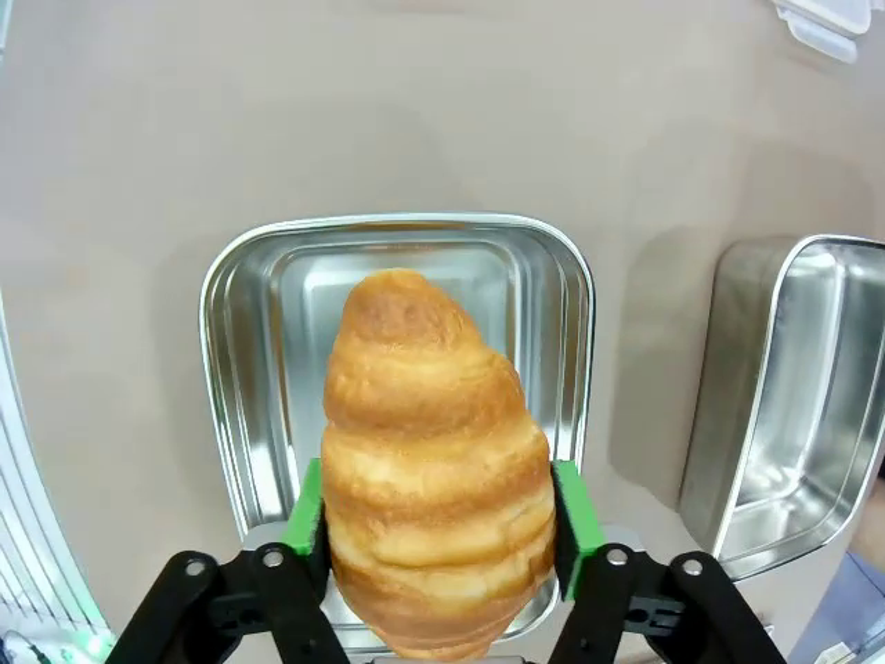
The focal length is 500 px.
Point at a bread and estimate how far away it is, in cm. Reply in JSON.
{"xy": [437, 487], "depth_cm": 9.9}
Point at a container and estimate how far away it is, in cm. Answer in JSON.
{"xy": [791, 400], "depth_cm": 25.6}
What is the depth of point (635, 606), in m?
0.09
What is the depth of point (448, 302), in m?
0.11
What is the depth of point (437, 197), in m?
0.20
